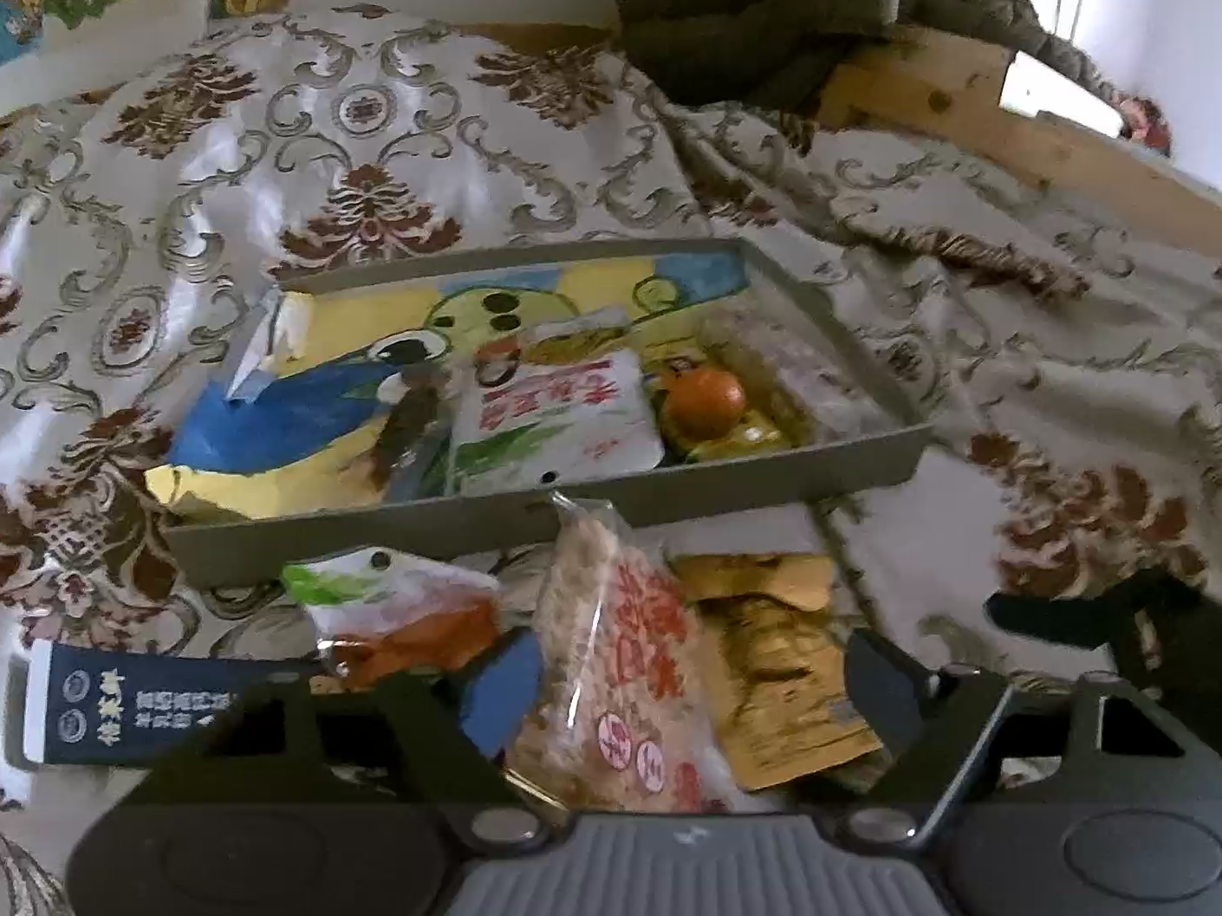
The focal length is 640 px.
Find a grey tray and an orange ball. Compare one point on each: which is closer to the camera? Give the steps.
Grey tray: pixel (212, 555), depth ~ 19.7 cm
Orange ball: pixel (704, 407), depth ~ 28.9 cm
Compare the depths: 19.7 < 28.9
Closer to the camera: grey tray
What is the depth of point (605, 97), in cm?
61.6
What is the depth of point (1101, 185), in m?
0.443
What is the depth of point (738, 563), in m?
0.259
